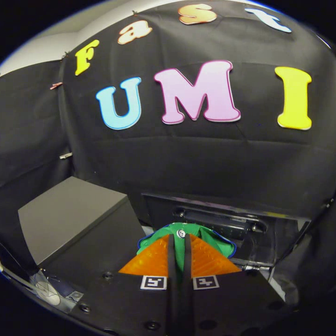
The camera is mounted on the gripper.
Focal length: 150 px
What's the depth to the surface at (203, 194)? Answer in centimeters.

83.2 cm

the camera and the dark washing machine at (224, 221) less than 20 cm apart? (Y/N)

N

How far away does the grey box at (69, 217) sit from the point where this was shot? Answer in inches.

12.2 in

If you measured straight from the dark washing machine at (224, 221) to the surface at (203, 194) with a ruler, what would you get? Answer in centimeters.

56.1 cm

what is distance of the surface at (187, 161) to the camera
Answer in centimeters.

78.4 cm

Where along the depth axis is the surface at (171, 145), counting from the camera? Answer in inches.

30.8 in

